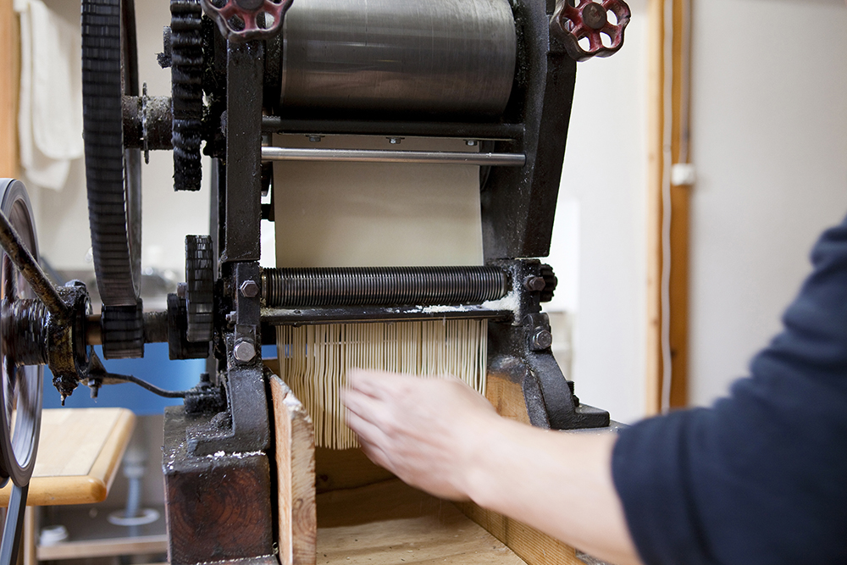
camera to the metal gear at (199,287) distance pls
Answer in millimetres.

817 mm

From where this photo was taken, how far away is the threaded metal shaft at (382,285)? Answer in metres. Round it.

0.86 m

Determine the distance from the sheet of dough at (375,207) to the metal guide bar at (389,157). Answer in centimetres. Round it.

8 cm

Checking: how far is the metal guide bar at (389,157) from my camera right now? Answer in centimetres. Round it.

86 cm

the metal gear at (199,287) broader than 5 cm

no

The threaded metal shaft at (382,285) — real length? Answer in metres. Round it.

0.24 m

